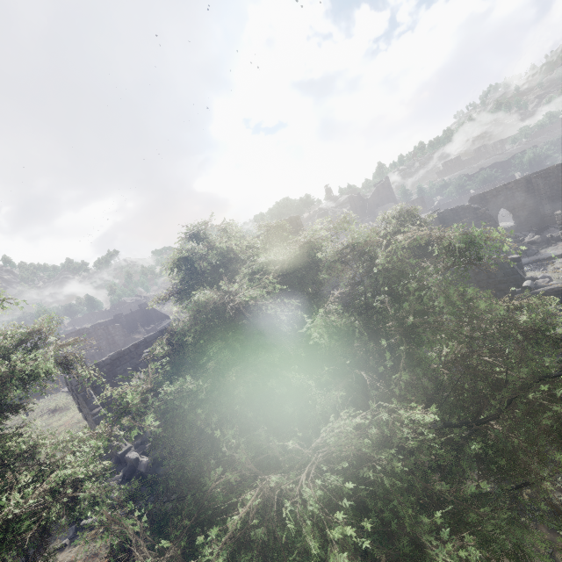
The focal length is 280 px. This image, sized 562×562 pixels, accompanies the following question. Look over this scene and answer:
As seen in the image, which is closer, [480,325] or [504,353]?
[504,353]

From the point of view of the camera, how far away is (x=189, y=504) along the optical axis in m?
3.36

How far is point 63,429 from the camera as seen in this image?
19.0 meters

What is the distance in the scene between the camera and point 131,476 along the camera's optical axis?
1134 centimetres

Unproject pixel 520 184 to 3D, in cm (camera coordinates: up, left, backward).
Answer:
(1241, -3090, -3628)

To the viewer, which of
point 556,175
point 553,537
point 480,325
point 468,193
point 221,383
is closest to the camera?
point 221,383

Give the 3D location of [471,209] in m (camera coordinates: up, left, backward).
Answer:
(8.23, -21.86, -32.31)

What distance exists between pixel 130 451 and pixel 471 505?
536 inches

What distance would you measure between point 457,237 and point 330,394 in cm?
282

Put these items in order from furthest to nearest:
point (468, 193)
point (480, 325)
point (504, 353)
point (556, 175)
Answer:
point (468, 193) > point (556, 175) > point (480, 325) > point (504, 353)

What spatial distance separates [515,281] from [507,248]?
1647 centimetres

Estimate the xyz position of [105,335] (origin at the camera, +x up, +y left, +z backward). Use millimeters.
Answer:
(-8142, 25990, -41688)

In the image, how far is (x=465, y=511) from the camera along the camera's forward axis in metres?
2.41

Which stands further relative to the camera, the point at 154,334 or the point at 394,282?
the point at 154,334

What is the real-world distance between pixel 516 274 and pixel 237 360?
18590mm

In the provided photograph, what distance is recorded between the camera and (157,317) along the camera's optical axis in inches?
2112

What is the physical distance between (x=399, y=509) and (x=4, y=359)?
400 inches

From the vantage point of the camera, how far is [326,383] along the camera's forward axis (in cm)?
440

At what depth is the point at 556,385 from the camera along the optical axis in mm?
2406

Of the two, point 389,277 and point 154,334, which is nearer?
point 389,277

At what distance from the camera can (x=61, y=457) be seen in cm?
561

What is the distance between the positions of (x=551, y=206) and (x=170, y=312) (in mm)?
66393

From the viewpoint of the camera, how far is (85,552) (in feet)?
29.8
